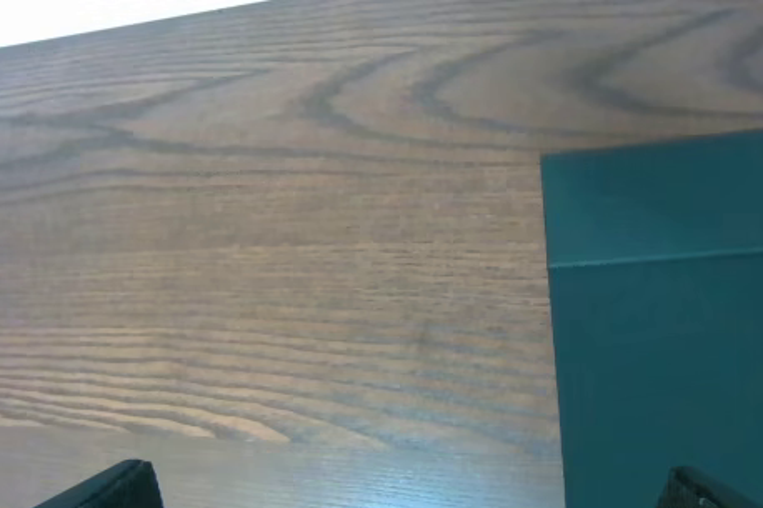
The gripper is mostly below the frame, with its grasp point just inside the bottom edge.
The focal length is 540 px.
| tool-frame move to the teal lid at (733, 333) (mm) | 181 to the right, 74 down and 186 forward |
